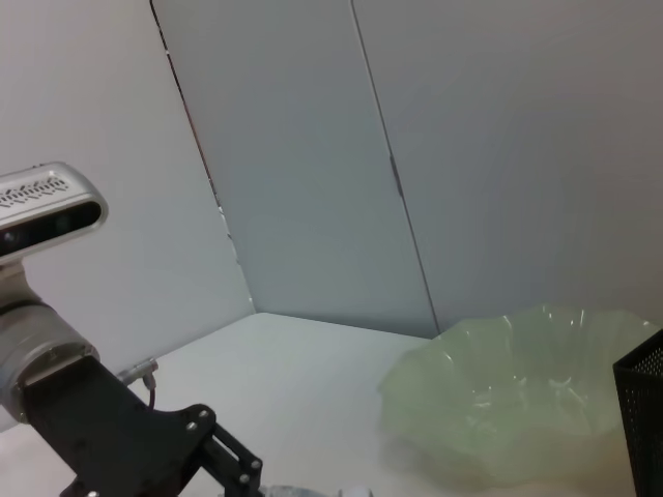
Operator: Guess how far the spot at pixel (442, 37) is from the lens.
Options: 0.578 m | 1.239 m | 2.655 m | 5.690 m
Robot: 0.578 m
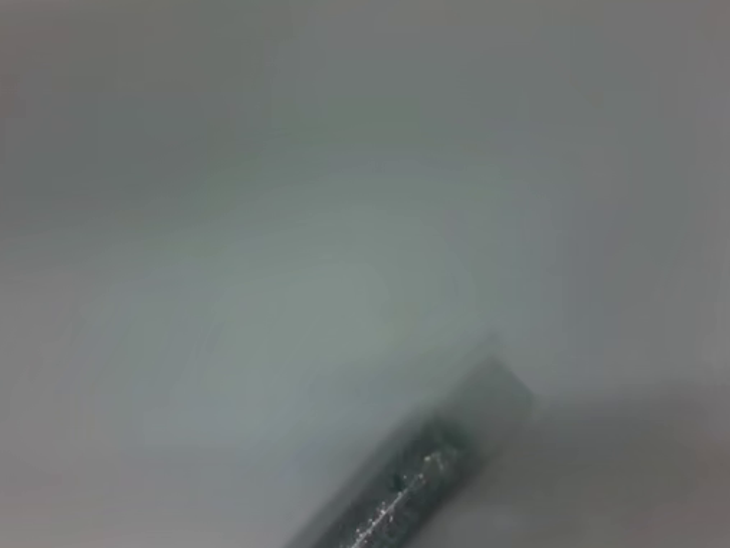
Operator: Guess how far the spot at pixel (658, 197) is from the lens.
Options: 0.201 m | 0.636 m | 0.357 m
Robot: 0.201 m
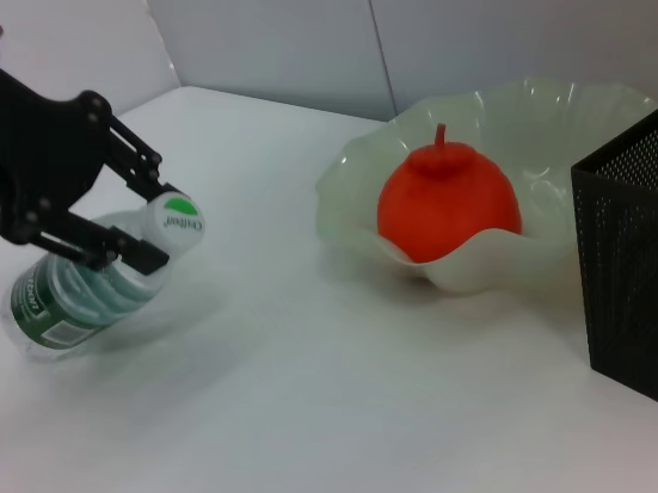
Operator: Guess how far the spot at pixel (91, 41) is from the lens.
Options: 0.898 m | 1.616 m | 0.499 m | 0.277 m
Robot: 0.898 m
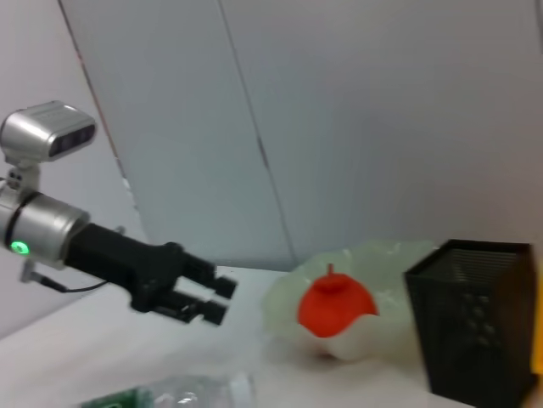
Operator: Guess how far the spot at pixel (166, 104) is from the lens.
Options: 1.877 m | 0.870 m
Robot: 0.870 m
